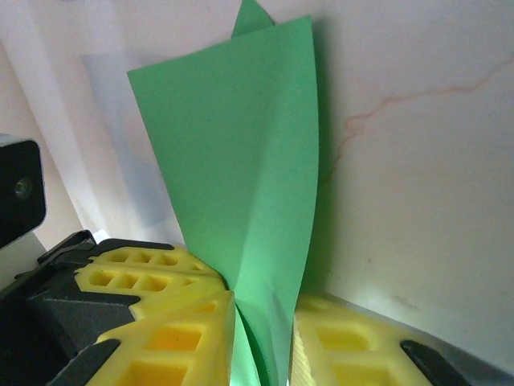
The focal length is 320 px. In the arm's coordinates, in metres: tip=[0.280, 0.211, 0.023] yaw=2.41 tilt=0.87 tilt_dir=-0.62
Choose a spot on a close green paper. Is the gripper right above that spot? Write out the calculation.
Close green paper: pixel (229, 108)
Going straight down, the gripper lands at: (273, 296)
Offset right in the picture ≈ -0.023 m
Offset up in the picture ≈ 0.052 m
Picture right, in the arm's axes = (cos(yaw), sin(yaw)) = (cos(2.41), sin(2.41)) = (-0.744, 0.668)
Picture up, in the arm's axes = (-sin(yaw), cos(yaw)) = (-0.668, -0.744)
Move = offset right × picture right + offset up × picture up = -0.023 × (-0.744, 0.668) + 0.052 × (-0.668, -0.744) = (-0.018, -0.054) m
Goal = tip + move = (0.280, 0.211) + (-0.018, -0.054) = (0.262, 0.157) m
Length of the move = √((-0.018)² + (-0.054)²) = 0.057 m
Lined up (within 0.02 m)? 0.057 ≥ 0.02, so no
